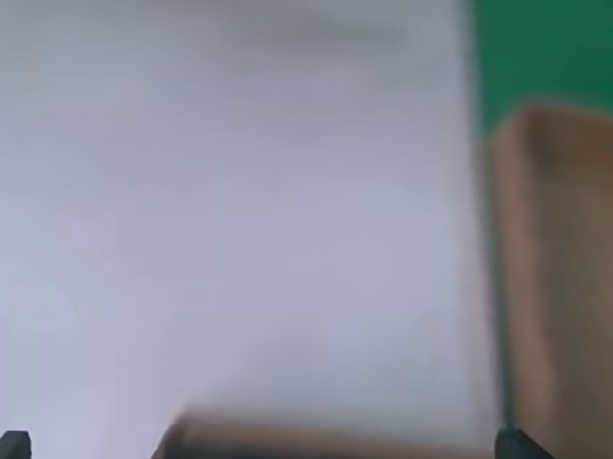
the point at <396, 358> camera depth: 387 millimetres
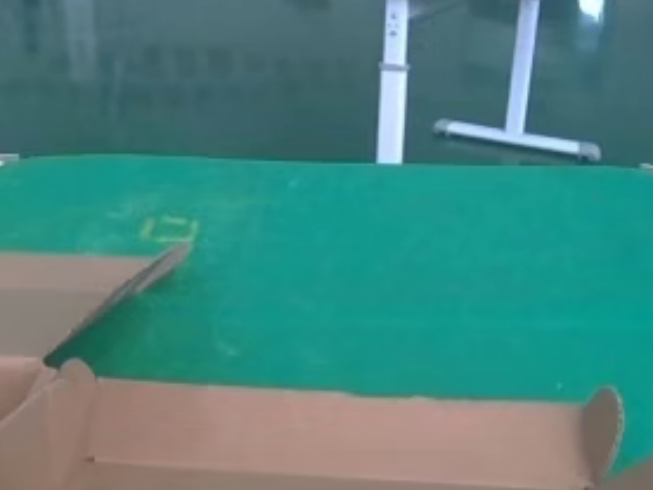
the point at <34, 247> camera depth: 641 millimetres
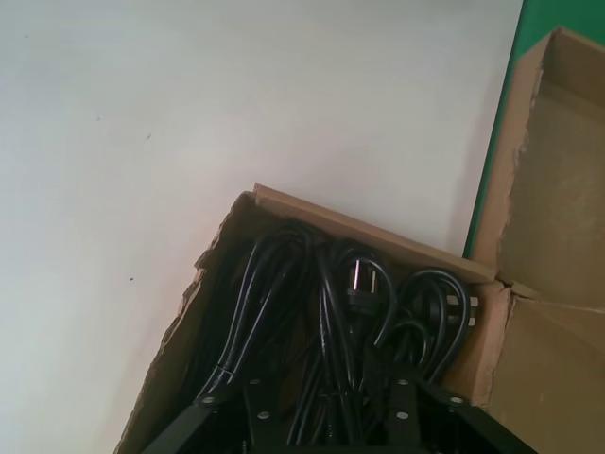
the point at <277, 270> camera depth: 238 millimetres
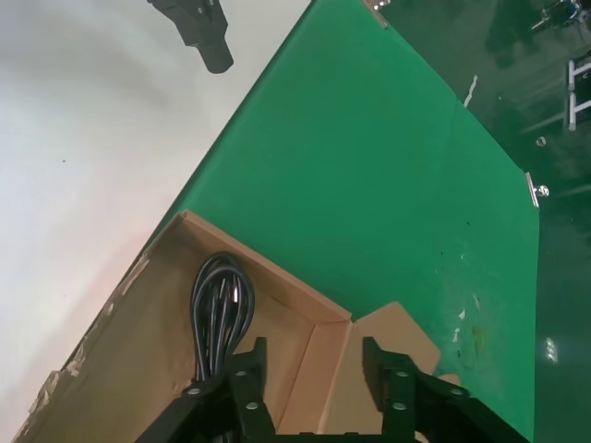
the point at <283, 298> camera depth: 341 millimetres
